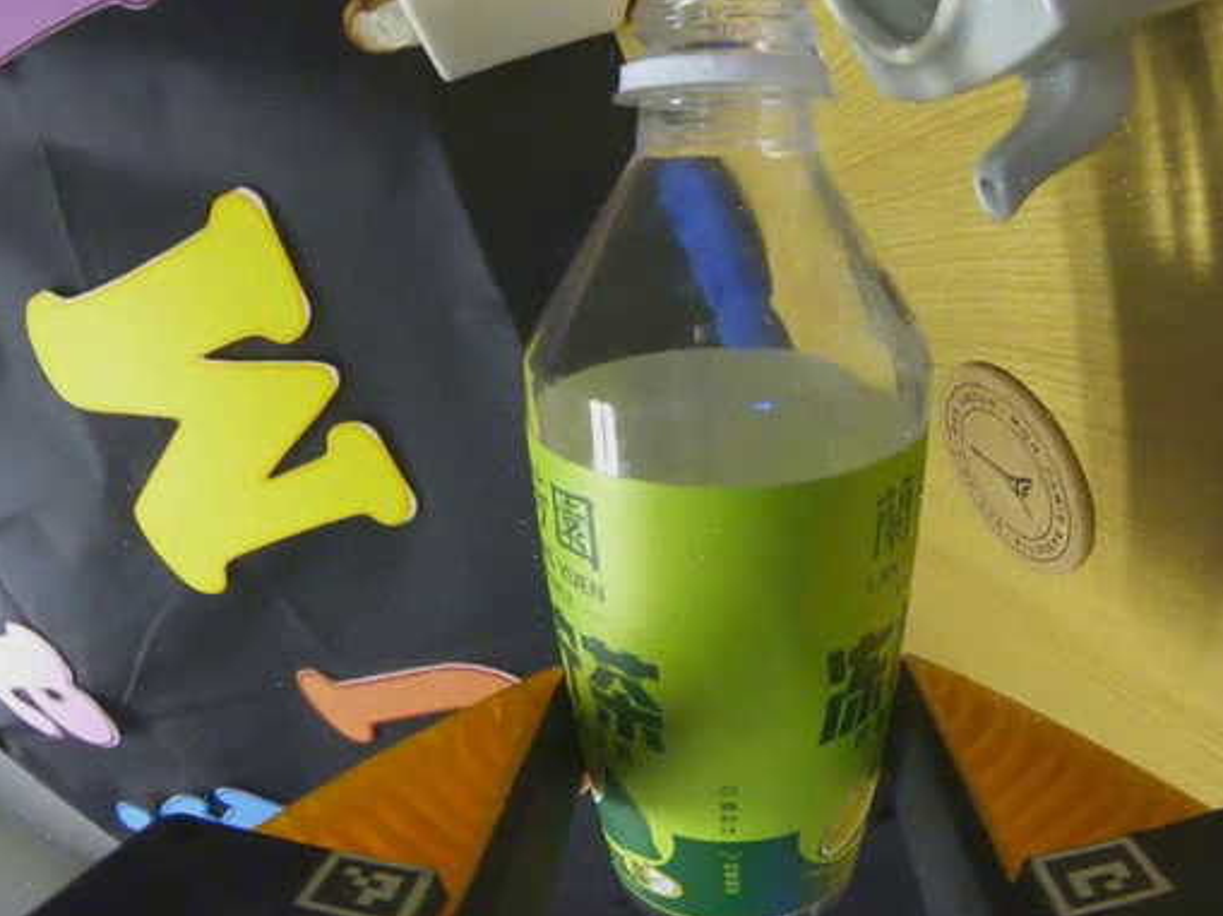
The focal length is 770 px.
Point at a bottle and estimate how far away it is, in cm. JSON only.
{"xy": [729, 352], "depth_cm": 9.1}
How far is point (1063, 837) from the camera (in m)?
0.074
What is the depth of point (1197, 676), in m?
0.207
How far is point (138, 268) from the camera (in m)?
0.503
